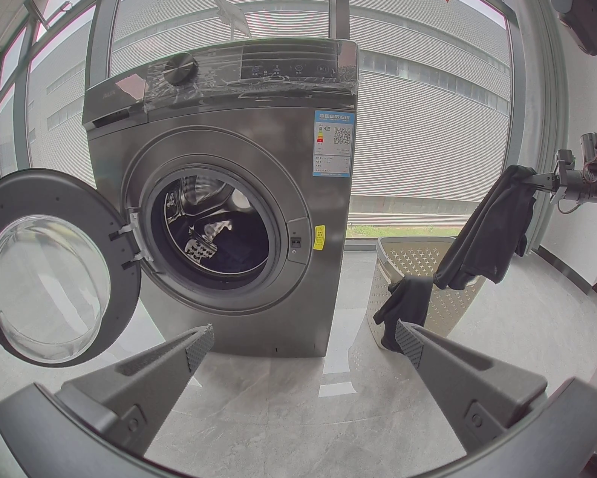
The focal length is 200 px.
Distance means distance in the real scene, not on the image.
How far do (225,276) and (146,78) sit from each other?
49.5 cm

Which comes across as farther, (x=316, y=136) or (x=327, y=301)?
(x=327, y=301)

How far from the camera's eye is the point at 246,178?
33.7 cm

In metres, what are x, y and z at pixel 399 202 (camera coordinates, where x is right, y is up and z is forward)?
(0.676, 0.244, 1.201)

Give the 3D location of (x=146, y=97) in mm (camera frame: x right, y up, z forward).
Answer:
(-274, 248, 240)

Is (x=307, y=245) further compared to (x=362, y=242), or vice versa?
(x=362, y=242)

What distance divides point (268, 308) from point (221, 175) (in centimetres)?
33.6

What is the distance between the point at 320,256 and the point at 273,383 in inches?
18.23

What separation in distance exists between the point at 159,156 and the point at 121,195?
15.0 centimetres

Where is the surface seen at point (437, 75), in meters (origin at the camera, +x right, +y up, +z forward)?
(0.854, 0.990, 0.788)

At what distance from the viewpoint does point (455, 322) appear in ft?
1.89

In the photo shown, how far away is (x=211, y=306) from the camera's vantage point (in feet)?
1.62

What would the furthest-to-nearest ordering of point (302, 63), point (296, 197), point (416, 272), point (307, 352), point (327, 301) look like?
point (416, 272)
point (307, 352)
point (327, 301)
point (296, 197)
point (302, 63)

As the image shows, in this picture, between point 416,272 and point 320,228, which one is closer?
point 320,228

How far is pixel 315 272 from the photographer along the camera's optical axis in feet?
1.39

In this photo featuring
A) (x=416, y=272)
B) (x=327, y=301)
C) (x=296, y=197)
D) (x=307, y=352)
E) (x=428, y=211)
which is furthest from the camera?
(x=428, y=211)

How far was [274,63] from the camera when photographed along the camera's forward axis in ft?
0.76

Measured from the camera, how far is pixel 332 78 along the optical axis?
0.786 feet

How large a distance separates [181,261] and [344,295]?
2.321 ft

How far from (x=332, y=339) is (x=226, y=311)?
418mm

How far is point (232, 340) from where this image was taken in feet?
1.84

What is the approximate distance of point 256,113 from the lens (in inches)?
10.78

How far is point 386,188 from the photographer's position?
1.14m
